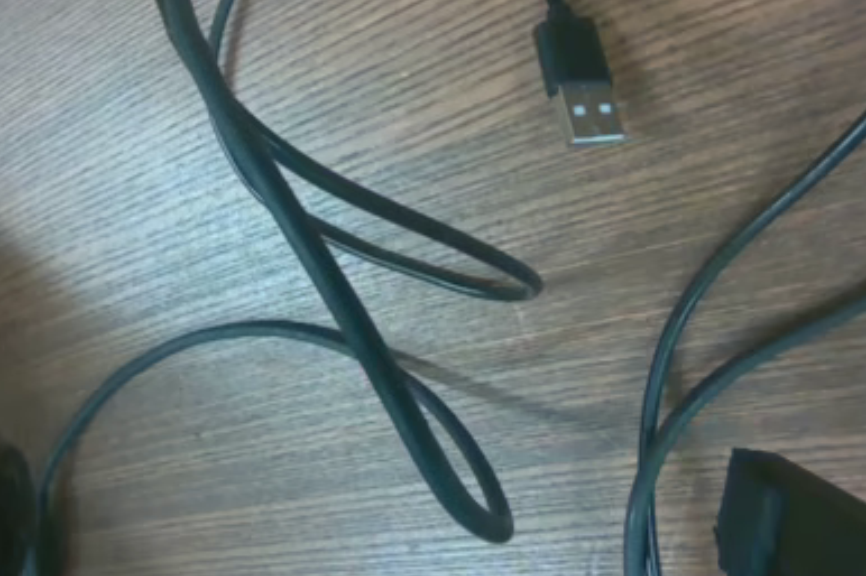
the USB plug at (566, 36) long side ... 0.03 m
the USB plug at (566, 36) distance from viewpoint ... 0.16 m
